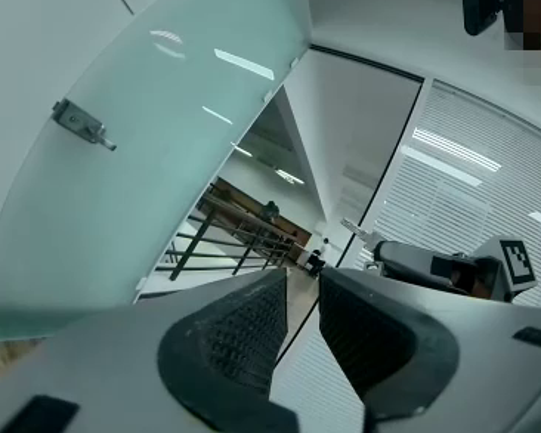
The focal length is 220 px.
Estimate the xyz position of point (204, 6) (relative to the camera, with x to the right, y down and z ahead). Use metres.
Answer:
(-0.297, -0.805, 0.634)

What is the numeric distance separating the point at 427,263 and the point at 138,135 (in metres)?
0.96

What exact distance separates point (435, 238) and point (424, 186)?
0.28m

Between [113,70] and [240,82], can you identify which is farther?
[240,82]

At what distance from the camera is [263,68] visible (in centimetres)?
113.8

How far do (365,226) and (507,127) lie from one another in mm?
1216

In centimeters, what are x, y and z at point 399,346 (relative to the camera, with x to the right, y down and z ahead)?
(4.2, 4.7, 6.7)

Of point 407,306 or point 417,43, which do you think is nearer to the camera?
point 407,306

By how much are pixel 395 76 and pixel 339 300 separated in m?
1.73

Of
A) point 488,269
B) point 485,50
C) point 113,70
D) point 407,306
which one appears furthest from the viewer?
point 485,50

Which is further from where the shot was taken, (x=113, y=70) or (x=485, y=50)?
(x=485, y=50)

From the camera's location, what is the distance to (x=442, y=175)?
3.290 feet

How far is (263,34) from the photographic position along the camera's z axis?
96.1 cm

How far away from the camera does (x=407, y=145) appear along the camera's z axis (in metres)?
1.06

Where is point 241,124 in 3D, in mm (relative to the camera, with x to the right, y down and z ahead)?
(-188, -553, 1288)

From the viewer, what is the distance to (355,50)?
1.24 m

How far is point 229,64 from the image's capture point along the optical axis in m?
0.93

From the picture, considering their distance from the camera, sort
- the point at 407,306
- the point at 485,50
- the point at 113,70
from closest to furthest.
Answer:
the point at 407,306 → the point at 113,70 → the point at 485,50

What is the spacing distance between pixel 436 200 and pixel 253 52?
1286 mm

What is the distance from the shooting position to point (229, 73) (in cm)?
96.3

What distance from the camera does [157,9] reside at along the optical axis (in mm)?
520

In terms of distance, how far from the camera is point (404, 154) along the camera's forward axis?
3.462ft

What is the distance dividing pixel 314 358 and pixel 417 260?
1.05 metres
